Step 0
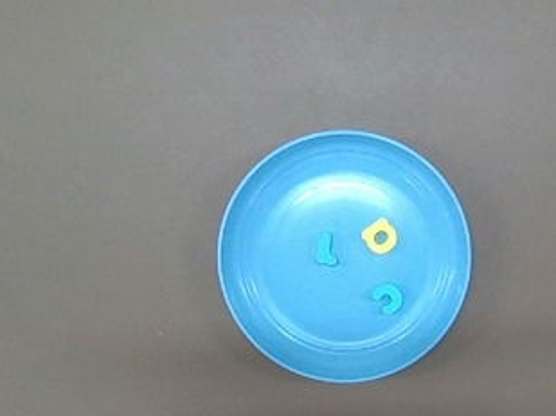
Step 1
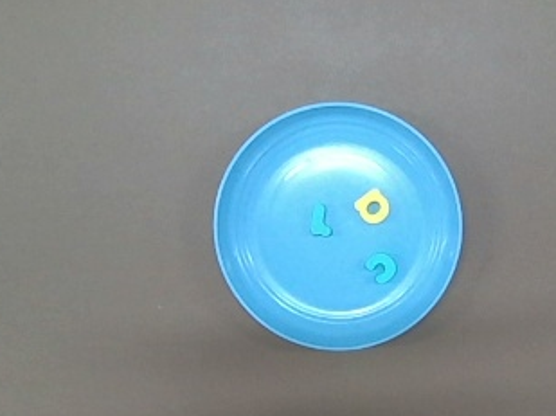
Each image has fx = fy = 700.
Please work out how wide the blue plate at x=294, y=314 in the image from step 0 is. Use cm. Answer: 19.9
